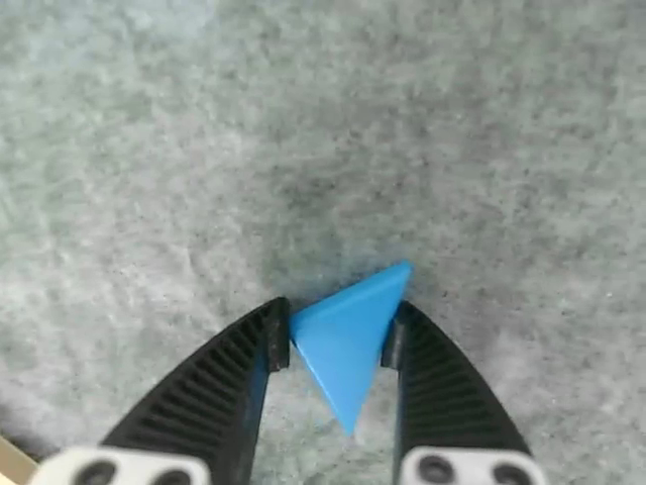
The depth of the blue triangle at (352, 322) is 0.12 m.
Between the spot at pixel (67, 406) and the spot at pixel (483, 140), the lens is nearest to the spot at pixel (483, 140).
The vector from the spot at pixel (353, 80) to the spot at pixel (328, 226) has a length of 0.03 m.
Comparing how far the spot at pixel (353, 80) and the spot at pixel (64, 400) are from the camera, the farther is the spot at pixel (64, 400).
